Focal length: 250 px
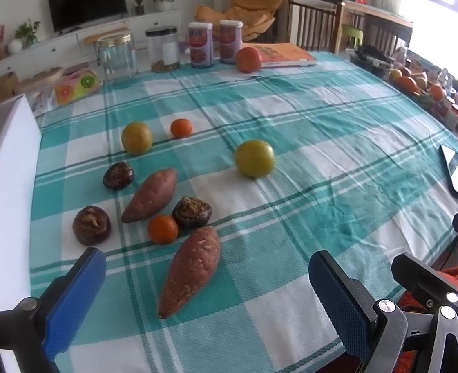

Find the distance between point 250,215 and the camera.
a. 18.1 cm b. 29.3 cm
b. 29.3 cm
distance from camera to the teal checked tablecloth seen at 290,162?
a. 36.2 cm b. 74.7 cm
a. 36.2 cm
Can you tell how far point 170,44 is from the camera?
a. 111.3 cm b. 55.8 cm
b. 55.8 cm
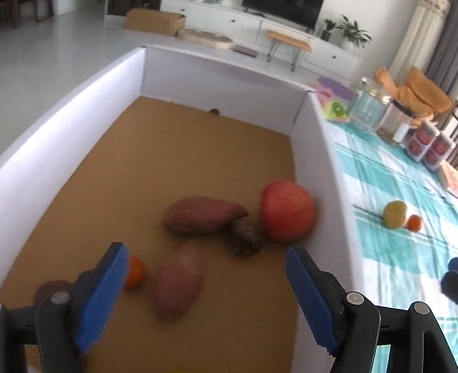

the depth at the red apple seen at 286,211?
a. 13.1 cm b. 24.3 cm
b. 24.3 cm
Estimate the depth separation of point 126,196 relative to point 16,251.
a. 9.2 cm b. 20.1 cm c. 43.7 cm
a. 9.2 cm
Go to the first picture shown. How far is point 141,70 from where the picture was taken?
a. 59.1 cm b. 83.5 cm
a. 59.1 cm
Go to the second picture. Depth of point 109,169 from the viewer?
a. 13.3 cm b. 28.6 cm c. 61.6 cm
b. 28.6 cm
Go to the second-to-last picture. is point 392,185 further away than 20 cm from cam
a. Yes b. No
a. Yes
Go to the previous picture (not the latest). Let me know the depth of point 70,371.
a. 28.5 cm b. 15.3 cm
b. 15.3 cm
